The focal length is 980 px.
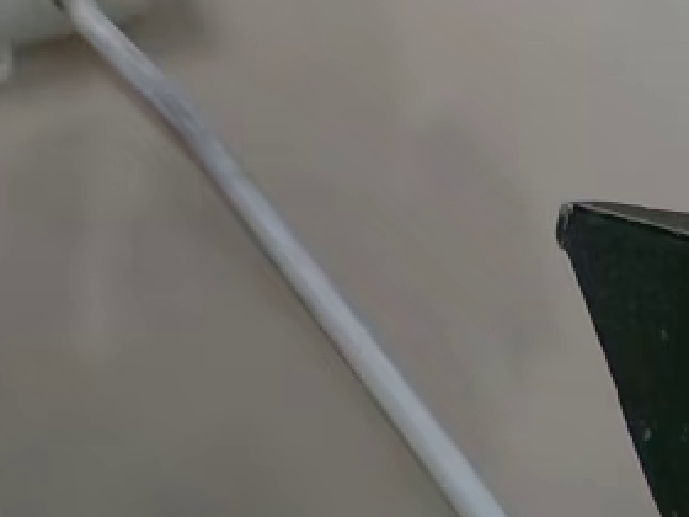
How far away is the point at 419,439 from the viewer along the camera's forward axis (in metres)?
0.171

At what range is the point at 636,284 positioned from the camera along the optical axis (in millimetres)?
97

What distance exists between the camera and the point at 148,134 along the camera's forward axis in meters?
0.200

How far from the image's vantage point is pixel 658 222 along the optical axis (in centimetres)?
9.4

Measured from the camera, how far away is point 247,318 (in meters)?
0.179

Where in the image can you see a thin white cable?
(279, 254)

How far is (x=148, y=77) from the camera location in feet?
0.635
